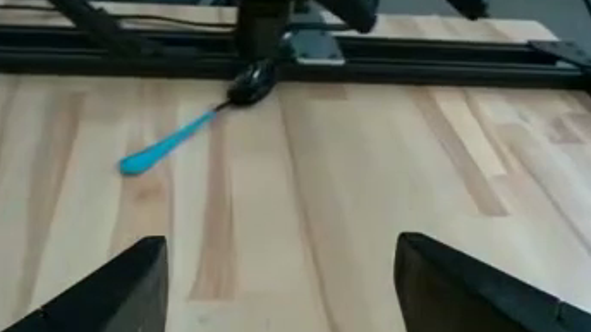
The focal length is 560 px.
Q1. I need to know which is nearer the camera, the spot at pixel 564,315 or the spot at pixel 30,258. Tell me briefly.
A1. The spot at pixel 564,315 is nearer.

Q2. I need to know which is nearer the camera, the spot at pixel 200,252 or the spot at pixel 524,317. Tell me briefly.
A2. The spot at pixel 524,317 is nearer.

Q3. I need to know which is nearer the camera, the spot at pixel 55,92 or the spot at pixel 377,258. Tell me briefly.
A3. The spot at pixel 377,258 is nearer.

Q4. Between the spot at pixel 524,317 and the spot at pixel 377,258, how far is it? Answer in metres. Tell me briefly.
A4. Around 0.331m, point to point.

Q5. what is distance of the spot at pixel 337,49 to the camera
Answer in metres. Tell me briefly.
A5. It's 0.609m away.

